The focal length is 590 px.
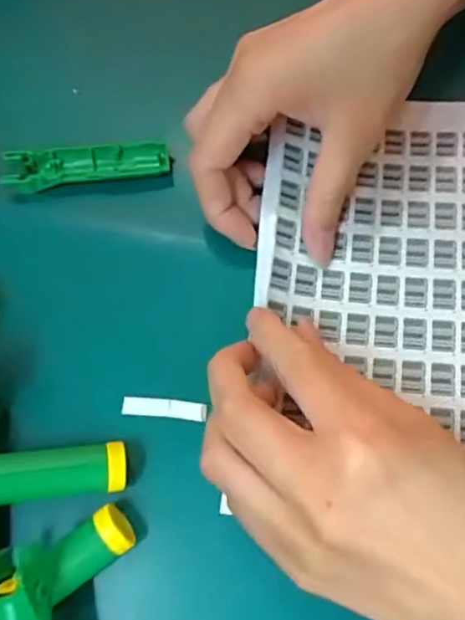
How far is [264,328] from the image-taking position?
239 mm

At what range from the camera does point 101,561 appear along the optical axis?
0.24 metres

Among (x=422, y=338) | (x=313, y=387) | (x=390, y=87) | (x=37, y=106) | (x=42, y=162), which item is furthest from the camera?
(x=37, y=106)

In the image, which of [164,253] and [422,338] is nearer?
[422,338]

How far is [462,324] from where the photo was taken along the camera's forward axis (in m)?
0.26

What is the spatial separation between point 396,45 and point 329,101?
0.03 metres

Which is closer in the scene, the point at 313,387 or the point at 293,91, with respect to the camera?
the point at 313,387

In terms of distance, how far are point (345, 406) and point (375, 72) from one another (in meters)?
0.14

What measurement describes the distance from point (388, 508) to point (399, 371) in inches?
3.51

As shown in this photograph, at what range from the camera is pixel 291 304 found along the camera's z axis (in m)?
0.27

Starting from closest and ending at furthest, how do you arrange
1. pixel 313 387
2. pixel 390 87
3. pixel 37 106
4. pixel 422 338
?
pixel 313 387, pixel 390 87, pixel 422 338, pixel 37 106

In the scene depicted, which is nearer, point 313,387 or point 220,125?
point 313,387

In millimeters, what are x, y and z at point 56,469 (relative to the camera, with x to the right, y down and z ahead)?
(-68, 62, 241)

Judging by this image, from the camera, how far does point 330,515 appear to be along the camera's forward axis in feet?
0.60

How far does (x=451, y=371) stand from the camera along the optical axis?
257 millimetres

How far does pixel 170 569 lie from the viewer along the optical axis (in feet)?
0.85

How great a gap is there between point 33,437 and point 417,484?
0.17m

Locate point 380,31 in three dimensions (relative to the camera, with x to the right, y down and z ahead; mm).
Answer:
(58, -109, 226)

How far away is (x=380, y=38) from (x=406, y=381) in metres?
0.14

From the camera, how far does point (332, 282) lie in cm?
27.5

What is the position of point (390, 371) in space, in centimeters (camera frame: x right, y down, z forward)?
(7.1, 2.7, 26.2)

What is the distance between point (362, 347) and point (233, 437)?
0.09 metres

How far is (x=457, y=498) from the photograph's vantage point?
19.0cm
